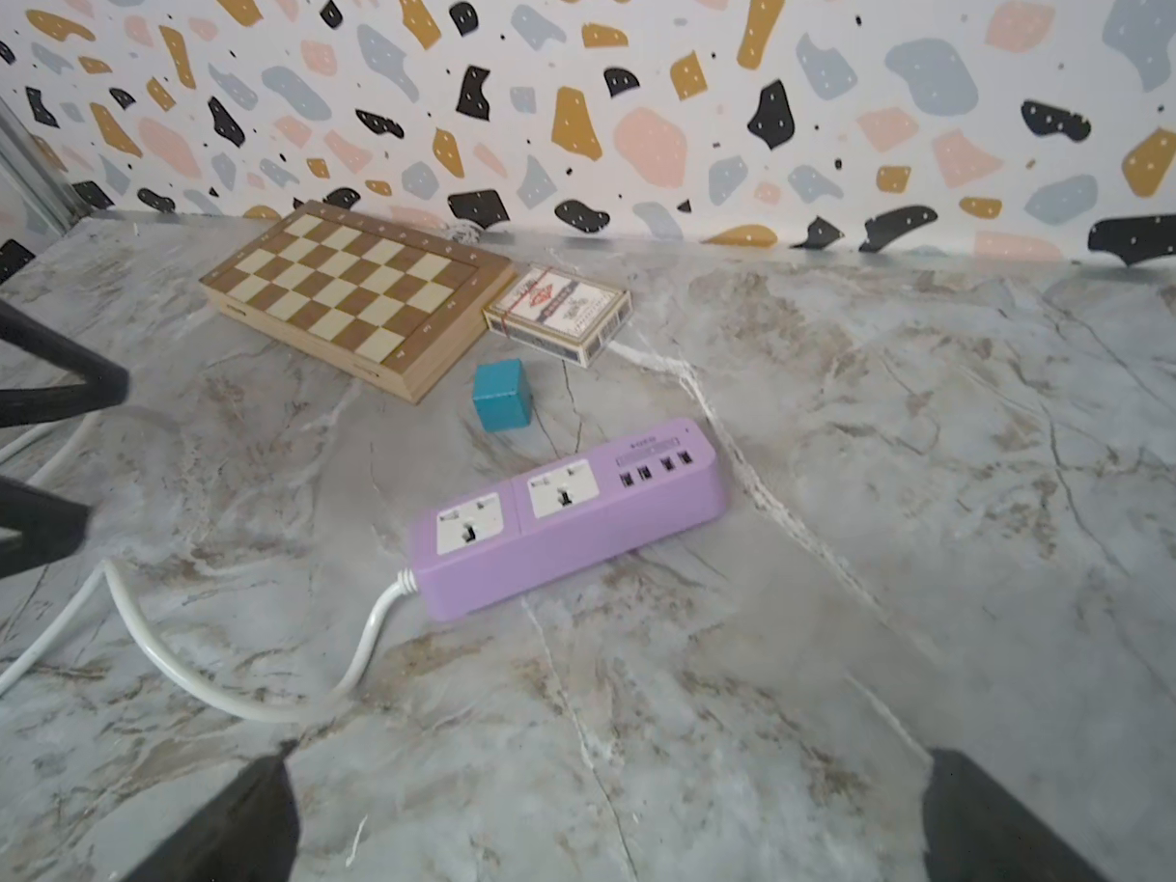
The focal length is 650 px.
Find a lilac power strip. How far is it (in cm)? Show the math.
Position in the image: (595, 505)
Opposite edges: (415, 575), (716, 457)
Apparent size = √((716 − 415)² + (575 − 457)²) = 323 px
Physical size ≈ 15.3 cm
Distance = focal length × physical size ÷ apparent size = 650 × 15.3 ÷ 323 = 30.8 cm
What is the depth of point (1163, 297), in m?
0.391
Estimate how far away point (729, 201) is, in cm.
49.9
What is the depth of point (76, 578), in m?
0.389
